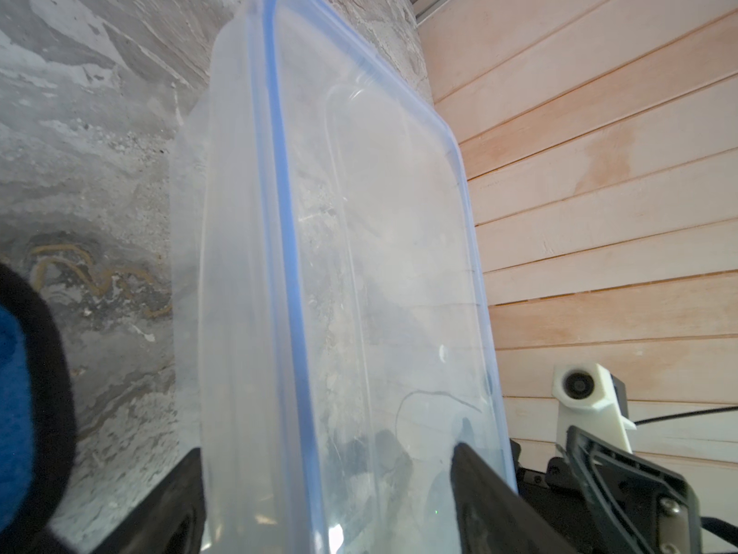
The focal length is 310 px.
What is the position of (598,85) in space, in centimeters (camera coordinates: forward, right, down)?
(41.5, 27.1, -21.6)

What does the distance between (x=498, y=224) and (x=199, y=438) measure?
18.65 inches

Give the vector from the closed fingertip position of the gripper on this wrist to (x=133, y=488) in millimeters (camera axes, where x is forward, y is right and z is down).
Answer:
(10, -76, 21)

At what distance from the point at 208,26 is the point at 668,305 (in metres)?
0.529

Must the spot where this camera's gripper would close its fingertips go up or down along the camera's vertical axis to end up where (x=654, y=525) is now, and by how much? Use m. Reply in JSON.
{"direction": "down", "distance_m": 0.068}

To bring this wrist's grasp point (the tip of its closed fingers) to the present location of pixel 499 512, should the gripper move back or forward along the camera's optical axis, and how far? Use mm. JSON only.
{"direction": "back", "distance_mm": 20}

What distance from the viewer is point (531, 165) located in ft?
1.514

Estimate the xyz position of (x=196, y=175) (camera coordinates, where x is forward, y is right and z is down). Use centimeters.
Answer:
(14.4, -8.5, -4.7)

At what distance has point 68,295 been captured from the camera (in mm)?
97

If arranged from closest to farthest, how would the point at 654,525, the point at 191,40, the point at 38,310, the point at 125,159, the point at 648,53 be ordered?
the point at 38,310
the point at 125,159
the point at 191,40
the point at 654,525
the point at 648,53

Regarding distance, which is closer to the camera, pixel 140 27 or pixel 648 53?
pixel 140 27

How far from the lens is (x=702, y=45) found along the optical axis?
14.62 inches

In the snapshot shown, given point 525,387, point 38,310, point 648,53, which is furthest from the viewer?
point 525,387

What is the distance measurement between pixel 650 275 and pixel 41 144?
1.816ft

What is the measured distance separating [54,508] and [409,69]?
46.3cm

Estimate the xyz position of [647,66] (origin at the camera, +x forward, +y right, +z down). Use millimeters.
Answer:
(393, 306, -220)

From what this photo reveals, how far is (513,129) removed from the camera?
0.465 meters

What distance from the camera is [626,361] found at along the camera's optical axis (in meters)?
0.440

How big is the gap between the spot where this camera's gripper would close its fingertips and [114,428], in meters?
0.082

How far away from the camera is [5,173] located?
89 mm

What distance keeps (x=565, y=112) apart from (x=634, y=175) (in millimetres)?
108

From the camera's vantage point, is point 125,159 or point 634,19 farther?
point 634,19

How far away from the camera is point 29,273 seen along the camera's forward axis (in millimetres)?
90

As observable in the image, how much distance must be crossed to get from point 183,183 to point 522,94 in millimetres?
469

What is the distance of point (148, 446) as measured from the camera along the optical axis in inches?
4.30

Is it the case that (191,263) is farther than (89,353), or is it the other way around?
(191,263)

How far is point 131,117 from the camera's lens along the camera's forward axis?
0.124 m
